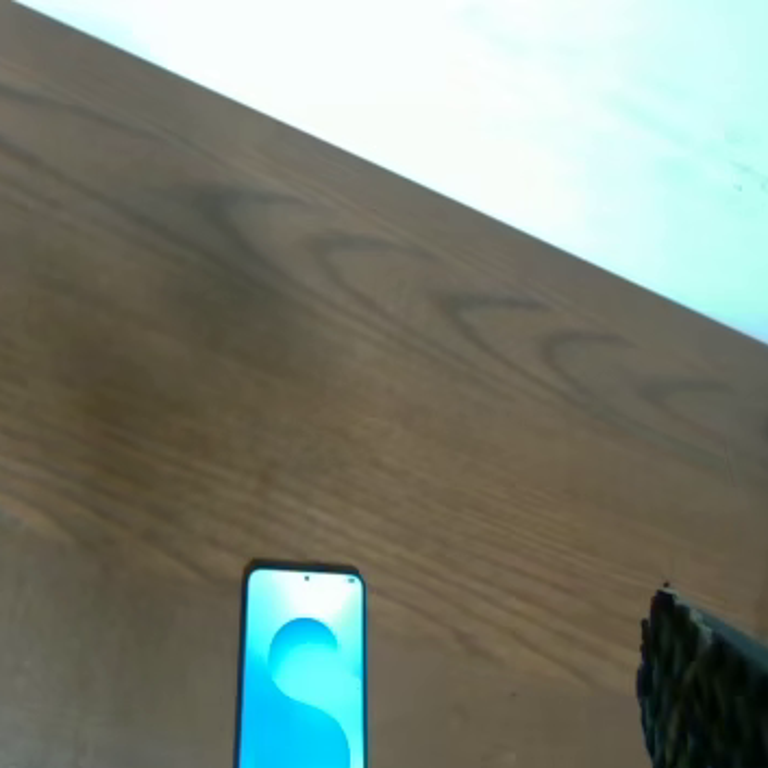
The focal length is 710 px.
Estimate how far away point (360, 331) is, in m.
0.506
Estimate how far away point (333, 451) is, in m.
0.465
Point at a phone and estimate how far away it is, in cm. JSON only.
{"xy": [299, 736], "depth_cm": 38.5}
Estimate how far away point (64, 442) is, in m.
0.405
